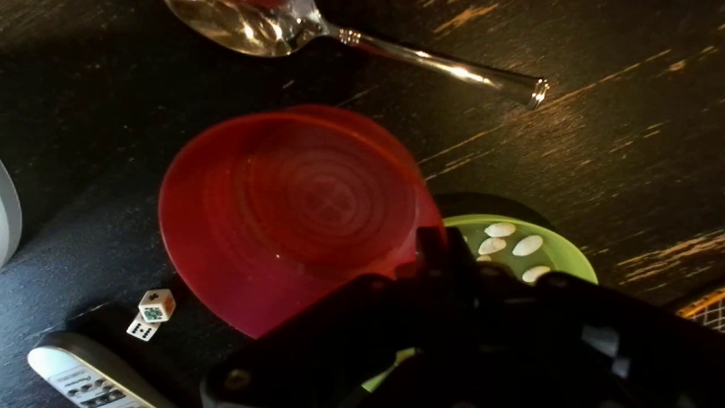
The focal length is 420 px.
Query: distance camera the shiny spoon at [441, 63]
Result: 22 centimeters
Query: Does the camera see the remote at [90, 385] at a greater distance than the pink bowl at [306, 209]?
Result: yes
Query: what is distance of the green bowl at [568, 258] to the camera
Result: 28 centimeters
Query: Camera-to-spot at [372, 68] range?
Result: 22 centimeters
